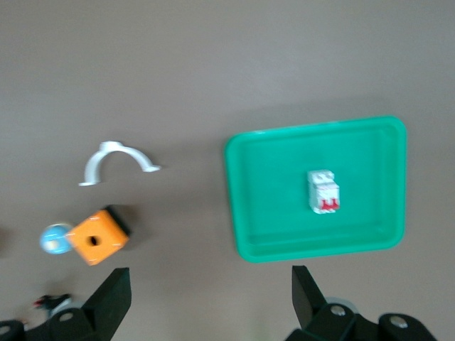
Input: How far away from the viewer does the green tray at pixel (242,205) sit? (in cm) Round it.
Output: 54 centimeters.
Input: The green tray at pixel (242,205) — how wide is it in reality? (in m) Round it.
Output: 0.34 meters.
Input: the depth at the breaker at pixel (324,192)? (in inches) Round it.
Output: 19 inches.
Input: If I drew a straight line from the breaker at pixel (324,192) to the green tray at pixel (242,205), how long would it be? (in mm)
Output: 157 millimeters.
